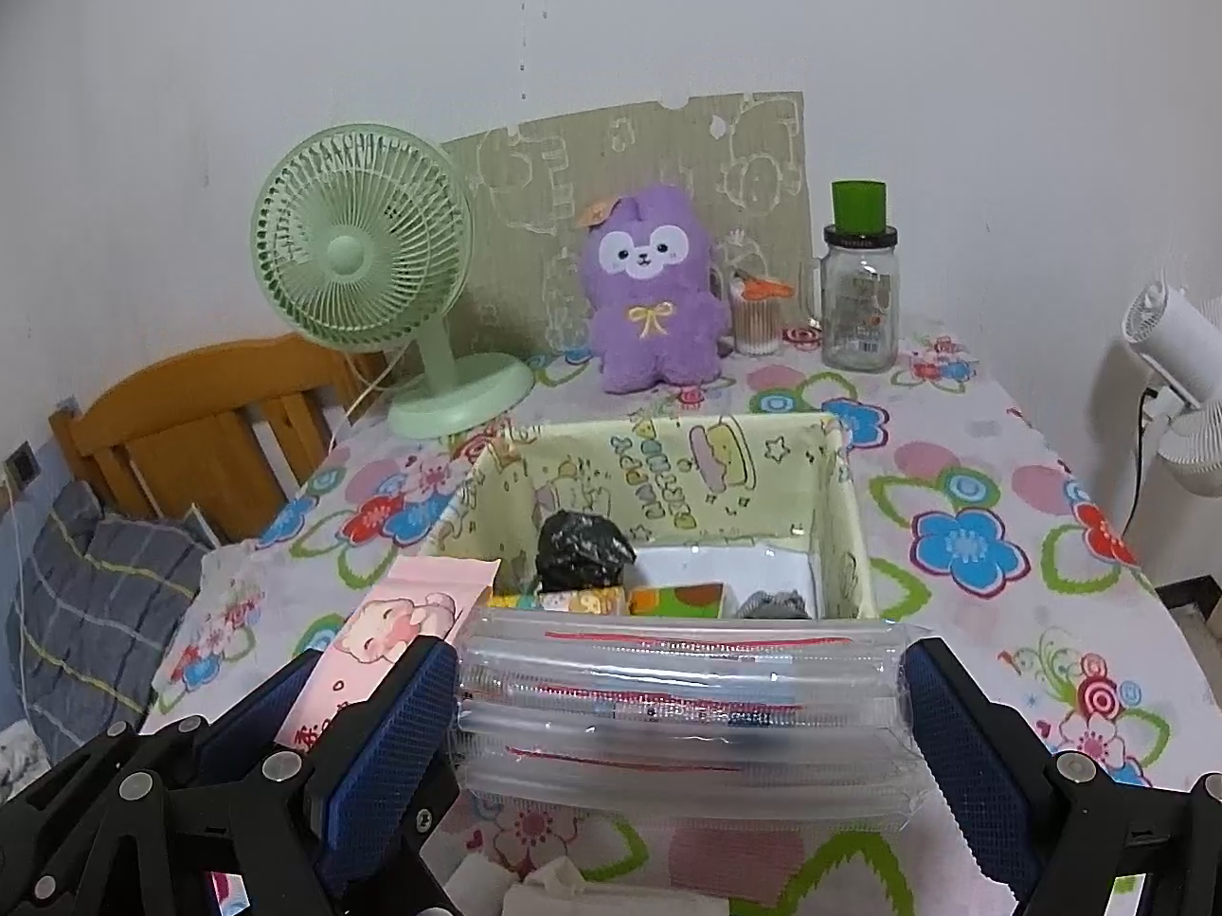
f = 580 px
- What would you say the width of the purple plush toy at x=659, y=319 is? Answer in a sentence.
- The estimated width of the purple plush toy at x=659, y=319 is 12.1cm.
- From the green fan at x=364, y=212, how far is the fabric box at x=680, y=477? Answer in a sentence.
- The distance separating the green fan at x=364, y=212 and the fabric box at x=680, y=477 is roughly 34.1cm.
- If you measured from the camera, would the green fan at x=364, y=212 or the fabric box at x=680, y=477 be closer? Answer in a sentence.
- Depth-wise, of the green fan at x=364, y=212 and the fabric box at x=680, y=477, the nearer is the fabric box.
